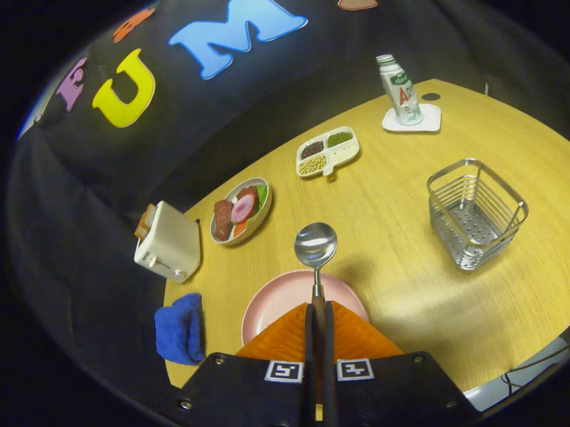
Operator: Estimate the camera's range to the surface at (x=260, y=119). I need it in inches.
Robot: approx. 24.0 in
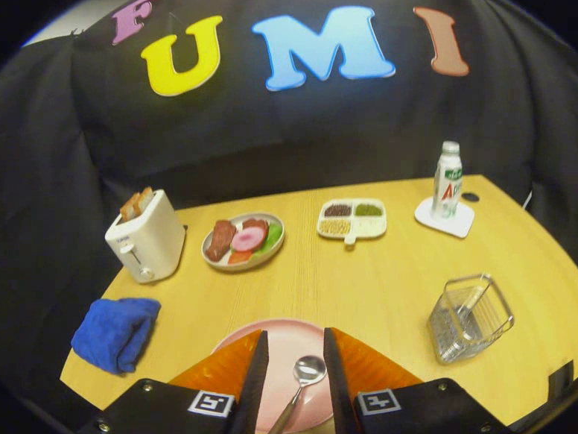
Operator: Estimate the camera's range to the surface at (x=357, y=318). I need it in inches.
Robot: approx. 12.7 in
